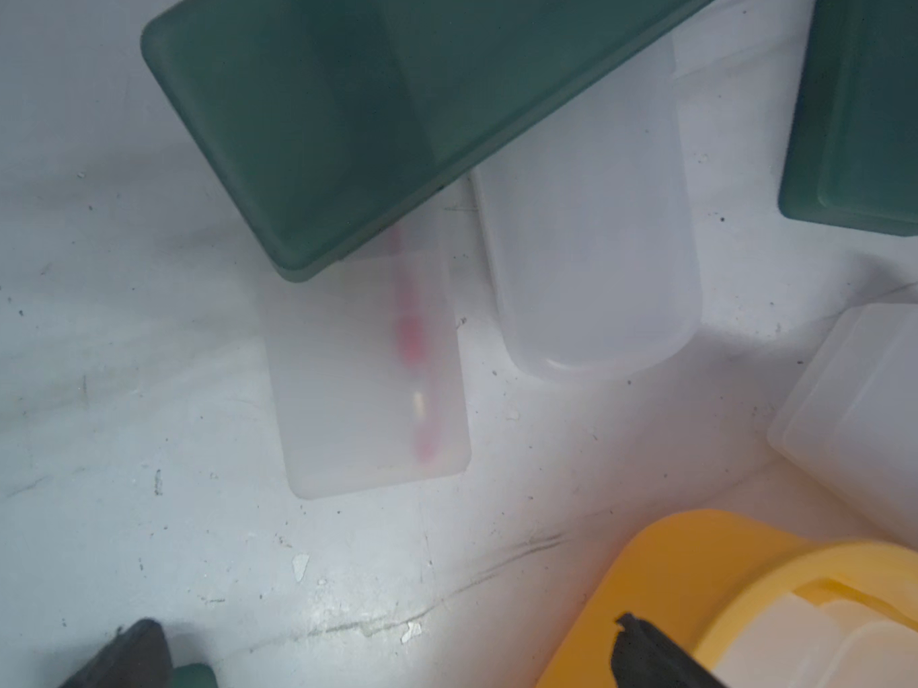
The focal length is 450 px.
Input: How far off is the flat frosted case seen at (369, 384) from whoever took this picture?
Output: It's about 7.2 inches away.
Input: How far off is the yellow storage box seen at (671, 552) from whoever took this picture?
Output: It's about 6.3 inches away.
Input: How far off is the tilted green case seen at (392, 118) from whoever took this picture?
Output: It's about 5.0 inches away.
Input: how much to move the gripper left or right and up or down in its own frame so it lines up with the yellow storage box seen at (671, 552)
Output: In the end effector's frame, pointing the fingers straight at the yellow storage box seen at (671, 552) calls for a shift of 3.8 inches to the right and 1.3 inches down.
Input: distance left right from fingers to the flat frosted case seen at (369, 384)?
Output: It's 0.5 inches to the left.
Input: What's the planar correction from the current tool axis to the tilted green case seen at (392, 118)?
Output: Move 0.1 inches to the left and 3.7 inches up.
